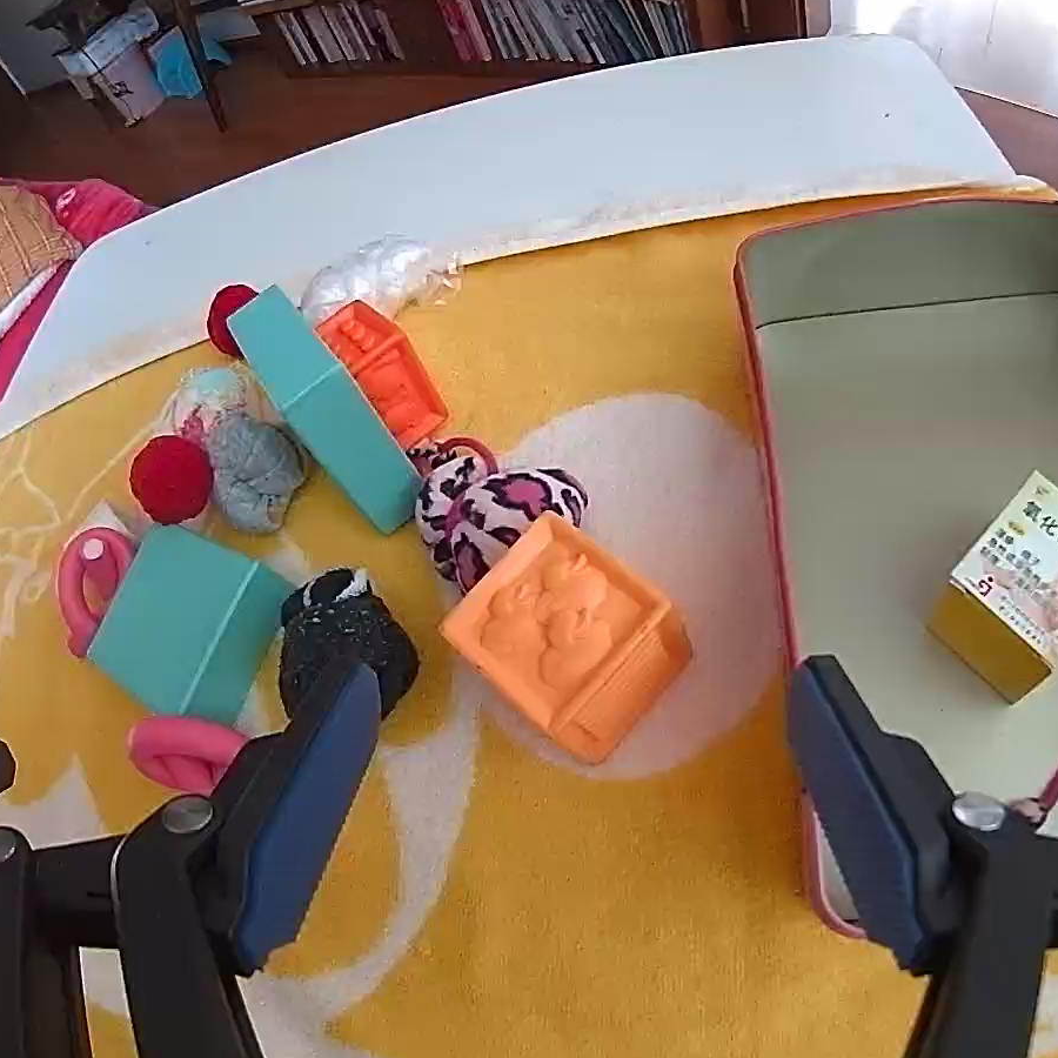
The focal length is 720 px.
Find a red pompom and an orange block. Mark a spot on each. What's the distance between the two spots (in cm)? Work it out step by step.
Red pompom: at (173, 475), depth ≈ 28.9 cm
Orange block: at (566, 629), depth ≈ 20.9 cm
Difference in the image plane ≈ 18.5 cm
Depth difference = 28.9 - 20.9 = 8.0 cm
Distance = √(difference in the image plane² + depth difference²) = √(18.5² + 8.0²) = 20.2 cm
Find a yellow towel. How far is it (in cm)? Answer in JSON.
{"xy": [551, 979], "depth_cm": 19.7}
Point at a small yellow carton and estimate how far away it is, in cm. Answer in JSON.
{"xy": [1029, 587], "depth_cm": 18.1}
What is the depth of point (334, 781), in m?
0.093
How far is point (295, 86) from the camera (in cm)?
209.4
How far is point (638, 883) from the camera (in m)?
0.210
